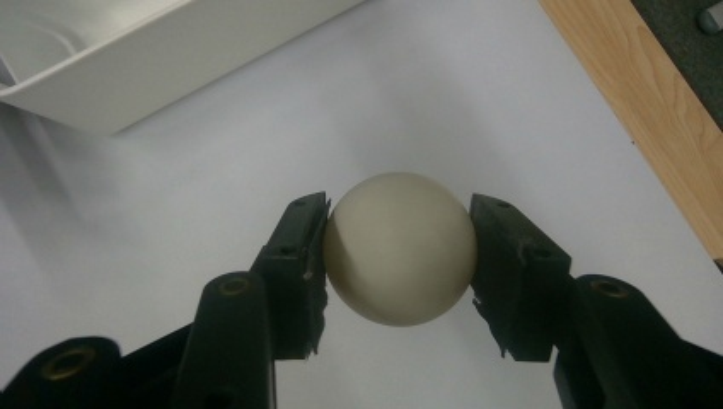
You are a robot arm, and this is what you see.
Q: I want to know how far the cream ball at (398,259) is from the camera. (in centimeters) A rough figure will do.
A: 9 cm
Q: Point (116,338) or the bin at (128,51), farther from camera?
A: Point (116,338)
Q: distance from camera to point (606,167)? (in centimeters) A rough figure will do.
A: 30 cm
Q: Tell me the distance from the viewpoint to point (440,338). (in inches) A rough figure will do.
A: 11 in
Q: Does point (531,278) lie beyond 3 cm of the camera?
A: Yes
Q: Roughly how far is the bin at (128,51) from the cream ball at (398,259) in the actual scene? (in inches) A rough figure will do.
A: 8 in
